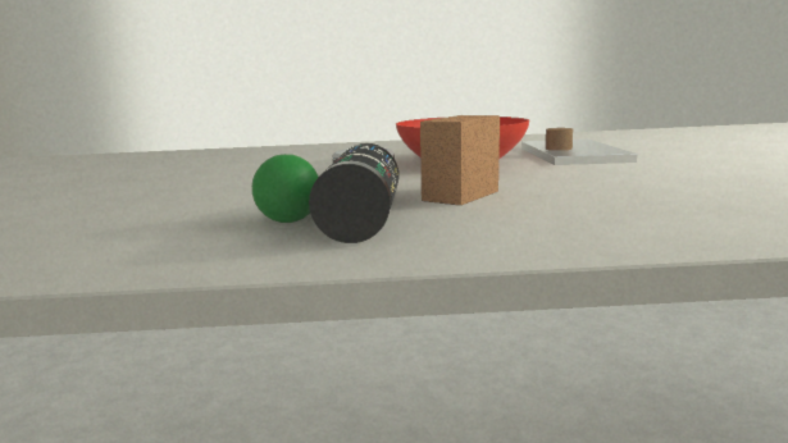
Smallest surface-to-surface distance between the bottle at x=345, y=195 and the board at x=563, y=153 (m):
0.30 metres
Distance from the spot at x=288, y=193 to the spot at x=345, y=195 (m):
0.07 metres
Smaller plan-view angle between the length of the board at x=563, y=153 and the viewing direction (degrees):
2°
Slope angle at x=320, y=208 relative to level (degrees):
90°
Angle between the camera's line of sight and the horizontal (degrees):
14°
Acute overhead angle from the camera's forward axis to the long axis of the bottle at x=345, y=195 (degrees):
4°
